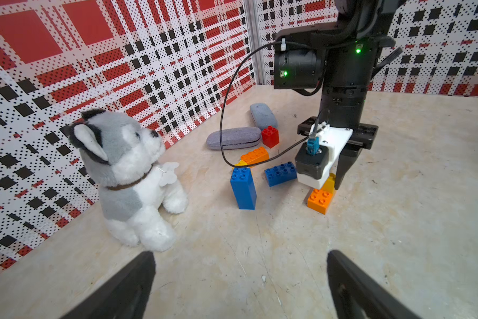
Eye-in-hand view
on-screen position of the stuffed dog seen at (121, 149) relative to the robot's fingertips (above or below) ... above
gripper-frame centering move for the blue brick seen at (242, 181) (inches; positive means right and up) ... 0.2, -3.4
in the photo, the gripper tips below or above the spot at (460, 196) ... below
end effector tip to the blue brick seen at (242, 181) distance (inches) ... 8.4
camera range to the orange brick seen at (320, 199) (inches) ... 12.6
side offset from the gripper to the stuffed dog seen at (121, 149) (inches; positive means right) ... -6.6
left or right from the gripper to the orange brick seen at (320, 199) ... right
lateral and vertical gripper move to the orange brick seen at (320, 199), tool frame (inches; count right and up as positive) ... 5.7, -4.6
